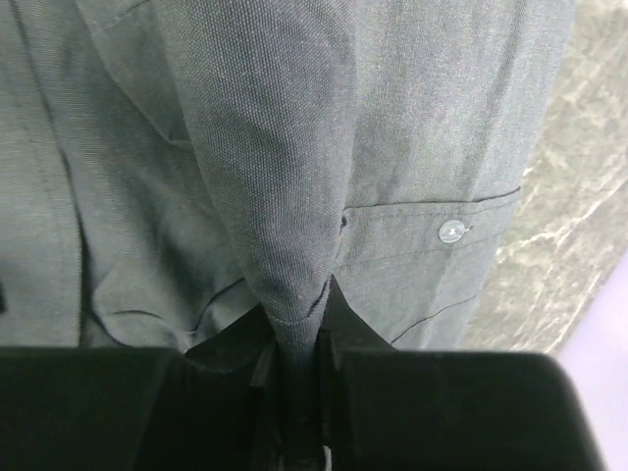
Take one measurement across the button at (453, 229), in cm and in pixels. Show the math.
Physical size ≈ 1.5 cm
Opposite edges: (439, 237), (464, 225)
Size in pixels = sqrt((464 - 439)^2 + (237 - 225)^2) = 28 px
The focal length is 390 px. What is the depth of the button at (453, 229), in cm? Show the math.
Depth = focal length * physical size / size in pixels = 390 * 1.5 / 28 = 20.9 cm
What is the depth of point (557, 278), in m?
0.394
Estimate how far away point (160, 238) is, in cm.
14.8
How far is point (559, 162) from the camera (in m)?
0.301
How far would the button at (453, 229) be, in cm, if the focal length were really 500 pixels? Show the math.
Depth = focal length * physical size / size in pixels = 500 * 1.5 / 28 = 26.8 cm
